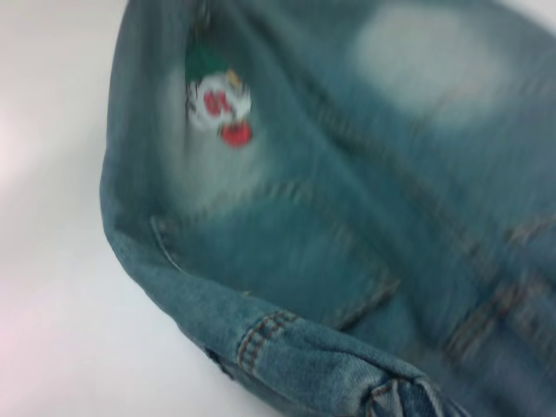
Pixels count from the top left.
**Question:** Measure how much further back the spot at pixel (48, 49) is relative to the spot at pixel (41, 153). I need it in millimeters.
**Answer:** 113 mm

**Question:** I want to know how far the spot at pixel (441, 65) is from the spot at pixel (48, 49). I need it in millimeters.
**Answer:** 411 mm

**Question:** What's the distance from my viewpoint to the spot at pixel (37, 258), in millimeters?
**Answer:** 377 mm

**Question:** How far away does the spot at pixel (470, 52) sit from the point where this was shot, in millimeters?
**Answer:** 411 mm

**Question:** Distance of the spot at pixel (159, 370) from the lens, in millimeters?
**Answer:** 294 mm

